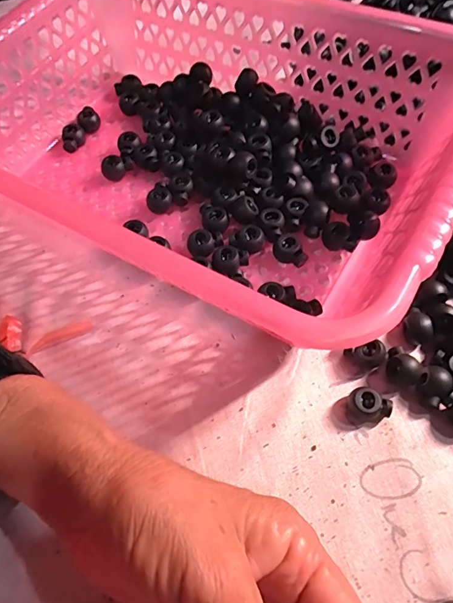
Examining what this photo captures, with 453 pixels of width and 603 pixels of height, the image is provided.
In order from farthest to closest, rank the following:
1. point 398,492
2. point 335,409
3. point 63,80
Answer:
point 63,80 > point 335,409 > point 398,492

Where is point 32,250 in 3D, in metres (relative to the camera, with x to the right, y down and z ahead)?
(-0.136, -0.034, 0.289)

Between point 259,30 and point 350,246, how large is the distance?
0.543 feet

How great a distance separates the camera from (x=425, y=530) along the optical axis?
20.4cm

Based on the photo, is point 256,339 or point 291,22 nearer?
point 256,339

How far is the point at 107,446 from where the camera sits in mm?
163

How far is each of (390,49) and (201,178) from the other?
13.8 centimetres

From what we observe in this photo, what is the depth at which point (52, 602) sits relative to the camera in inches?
7.28

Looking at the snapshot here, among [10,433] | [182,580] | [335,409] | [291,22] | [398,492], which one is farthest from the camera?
[291,22]

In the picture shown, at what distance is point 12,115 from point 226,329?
223 millimetres

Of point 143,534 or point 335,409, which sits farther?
point 335,409

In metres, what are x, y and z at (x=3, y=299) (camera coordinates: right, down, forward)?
(-0.146, -0.001, 0.269)

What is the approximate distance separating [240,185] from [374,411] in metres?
0.167

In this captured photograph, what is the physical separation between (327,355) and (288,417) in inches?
1.80

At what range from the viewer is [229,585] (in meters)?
0.131

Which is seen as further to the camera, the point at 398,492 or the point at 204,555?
the point at 398,492

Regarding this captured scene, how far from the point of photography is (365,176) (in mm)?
290

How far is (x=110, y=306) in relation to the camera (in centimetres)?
26.8

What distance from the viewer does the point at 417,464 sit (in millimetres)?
220

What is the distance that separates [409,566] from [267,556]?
0.289ft

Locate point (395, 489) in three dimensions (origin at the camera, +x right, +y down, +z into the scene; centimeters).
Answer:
(8.7, 9.8, 21.4)

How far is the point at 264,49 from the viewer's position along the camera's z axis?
0.310m

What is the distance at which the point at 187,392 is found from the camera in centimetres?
24.0
